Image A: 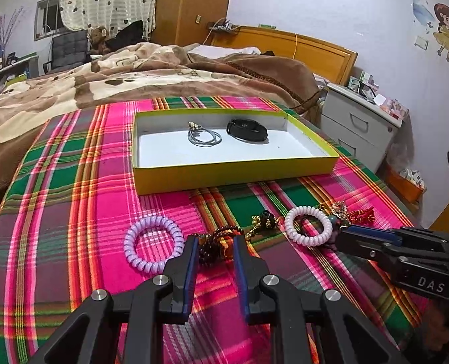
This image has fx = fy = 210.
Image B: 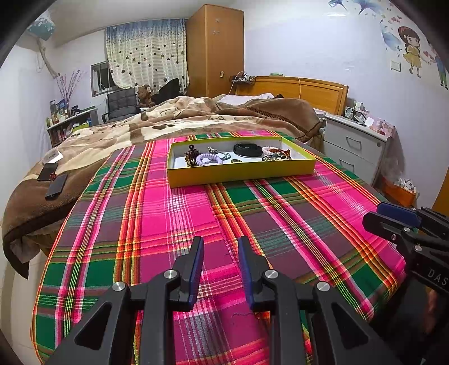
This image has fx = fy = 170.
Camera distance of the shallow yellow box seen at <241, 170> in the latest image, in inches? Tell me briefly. Somewhere near 11.1 inches.
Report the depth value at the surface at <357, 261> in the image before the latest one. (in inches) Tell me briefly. 6.7 inches.
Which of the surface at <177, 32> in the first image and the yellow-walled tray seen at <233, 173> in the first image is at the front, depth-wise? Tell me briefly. Pretty sure it's the yellow-walled tray seen at <233, 173> in the first image.
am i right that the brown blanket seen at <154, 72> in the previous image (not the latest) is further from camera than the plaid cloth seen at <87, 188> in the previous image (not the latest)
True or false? true
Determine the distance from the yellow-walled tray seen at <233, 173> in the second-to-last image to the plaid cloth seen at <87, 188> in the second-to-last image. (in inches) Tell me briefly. Best guess: 6.4 inches.
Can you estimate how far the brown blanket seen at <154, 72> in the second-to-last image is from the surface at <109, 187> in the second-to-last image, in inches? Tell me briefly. About 37.1 inches apart.
